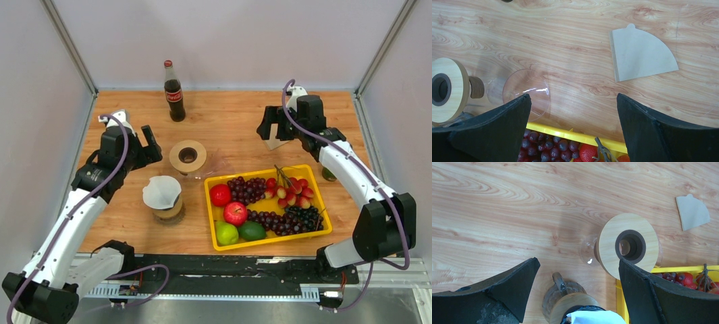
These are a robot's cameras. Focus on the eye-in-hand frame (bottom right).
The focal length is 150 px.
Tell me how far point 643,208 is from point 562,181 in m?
0.25

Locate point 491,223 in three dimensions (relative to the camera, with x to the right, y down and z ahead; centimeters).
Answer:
(-19.4, -4.7, 32.5)

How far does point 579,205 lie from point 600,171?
12.2 centimetres

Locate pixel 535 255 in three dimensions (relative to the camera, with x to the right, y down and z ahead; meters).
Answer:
(-0.102, 0.027, 0.347)

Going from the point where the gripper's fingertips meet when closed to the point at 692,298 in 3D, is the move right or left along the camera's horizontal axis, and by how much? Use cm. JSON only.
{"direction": "right", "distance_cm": 4.5}

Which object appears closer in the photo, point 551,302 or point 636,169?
point 551,302

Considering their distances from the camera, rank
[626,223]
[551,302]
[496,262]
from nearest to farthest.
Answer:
[626,223] → [551,302] → [496,262]

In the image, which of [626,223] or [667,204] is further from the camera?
[667,204]

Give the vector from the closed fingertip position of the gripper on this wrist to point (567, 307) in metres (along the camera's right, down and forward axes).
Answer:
(-0.018, 0.092, 0.104)

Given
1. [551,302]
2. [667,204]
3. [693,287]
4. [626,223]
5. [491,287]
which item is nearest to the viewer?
[491,287]

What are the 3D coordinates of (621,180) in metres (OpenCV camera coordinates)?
(0.125, -0.187, 0.425)

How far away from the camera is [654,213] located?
0.45 m

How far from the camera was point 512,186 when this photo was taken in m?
0.34

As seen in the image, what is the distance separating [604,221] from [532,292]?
259 mm

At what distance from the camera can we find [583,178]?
1.289 ft

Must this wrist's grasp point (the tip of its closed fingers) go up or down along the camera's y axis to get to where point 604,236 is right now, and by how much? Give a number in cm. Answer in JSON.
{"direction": "up", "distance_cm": 3.0}

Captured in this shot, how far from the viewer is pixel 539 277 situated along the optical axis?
1.138 feet

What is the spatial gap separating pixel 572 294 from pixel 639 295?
0.17 m

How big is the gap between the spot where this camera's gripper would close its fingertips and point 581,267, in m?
0.23

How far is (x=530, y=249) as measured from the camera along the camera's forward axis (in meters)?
0.34

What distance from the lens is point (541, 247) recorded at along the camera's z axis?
0.35m

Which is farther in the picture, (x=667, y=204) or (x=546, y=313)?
(x=667, y=204)

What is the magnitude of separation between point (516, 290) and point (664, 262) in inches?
18.44

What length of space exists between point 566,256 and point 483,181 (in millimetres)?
256

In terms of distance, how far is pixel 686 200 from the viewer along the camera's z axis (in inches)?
18.87

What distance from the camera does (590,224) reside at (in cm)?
39.0

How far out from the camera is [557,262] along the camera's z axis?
1.183ft
